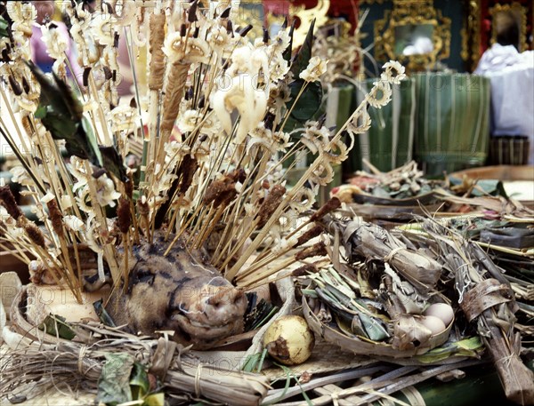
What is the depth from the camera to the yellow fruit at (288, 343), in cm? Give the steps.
Edge pixels: (262, 340), (313, 340)
True span across the line of sight: about 9.6 cm
Span in pixels = 313 - 262 = 51 px
Focal length: about 620 px
Depth = focal length * true span / span in pixels = 620 * 9.6 / 51 = 116.7 cm
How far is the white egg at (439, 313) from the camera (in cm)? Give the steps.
Edge pixels: (428, 305), (453, 318)
True span across the line of sight: about 5.3 cm
Span in pixels = sqrt((453 - 428)^2 + (318 - 305)^2) = 28 px
Depth = focal length * true span / span in pixels = 620 * 5.3 / 28 = 117.4 cm
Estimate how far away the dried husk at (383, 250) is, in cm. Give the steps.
Edge pixels: (324, 218), (439, 278)
True span across the line of sight: about 26.0 cm
Span in pixels = sqrt((439 - 324)^2 + (278 - 218)^2) = 130 px
Depth = focal length * true span / span in pixels = 620 * 26.0 / 130 = 124.0 cm
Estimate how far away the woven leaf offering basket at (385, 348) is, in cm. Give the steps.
Edge pixels: (302, 312), (449, 337)
True span across the line of sight: about 26.9 cm
Span in pixels = sqrt((449 - 302)^2 + (337 - 312)^2) = 149 px
Depth = focal length * true span / span in pixels = 620 * 26.9 / 149 = 111.9 cm
